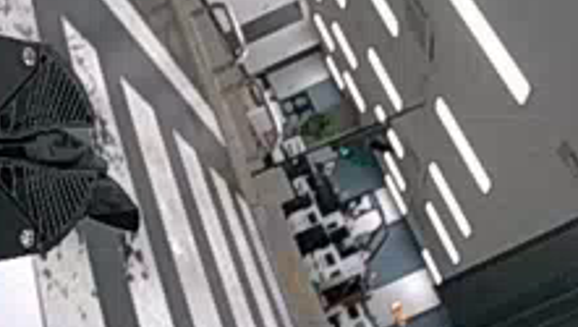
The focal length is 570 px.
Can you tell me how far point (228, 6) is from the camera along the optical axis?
774.5cm

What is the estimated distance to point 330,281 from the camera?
9401mm

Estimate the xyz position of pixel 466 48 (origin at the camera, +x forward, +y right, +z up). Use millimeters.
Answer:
(5269, 1646, 1071)

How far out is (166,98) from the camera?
503.1cm

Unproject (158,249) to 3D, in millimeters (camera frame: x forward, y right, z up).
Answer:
(3157, -727, -478)

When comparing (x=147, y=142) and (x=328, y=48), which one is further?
(x=328, y=48)

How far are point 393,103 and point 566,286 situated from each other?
6.81 m

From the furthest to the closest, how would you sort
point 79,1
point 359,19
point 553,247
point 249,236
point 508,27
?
point 359,19 → point 249,236 → point 508,27 → point 79,1 → point 553,247

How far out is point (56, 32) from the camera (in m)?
3.10

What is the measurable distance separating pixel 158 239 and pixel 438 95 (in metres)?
4.53

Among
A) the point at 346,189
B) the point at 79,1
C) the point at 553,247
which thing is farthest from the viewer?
the point at 346,189

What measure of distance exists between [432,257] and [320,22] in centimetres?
405.0

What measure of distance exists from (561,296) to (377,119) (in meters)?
6.85

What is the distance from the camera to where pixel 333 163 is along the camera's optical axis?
8.85m

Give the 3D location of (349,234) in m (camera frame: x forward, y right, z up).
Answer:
(9.149, 0.953, -1.121)

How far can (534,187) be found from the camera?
5164mm

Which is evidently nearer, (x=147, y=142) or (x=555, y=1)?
(x=555, y=1)

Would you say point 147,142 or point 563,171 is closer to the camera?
point 147,142

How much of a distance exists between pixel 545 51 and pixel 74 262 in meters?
3.24

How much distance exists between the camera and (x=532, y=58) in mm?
4080

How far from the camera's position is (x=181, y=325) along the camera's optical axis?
9.886ft

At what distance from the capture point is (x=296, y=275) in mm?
7589

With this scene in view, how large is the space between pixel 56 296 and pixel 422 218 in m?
7.46
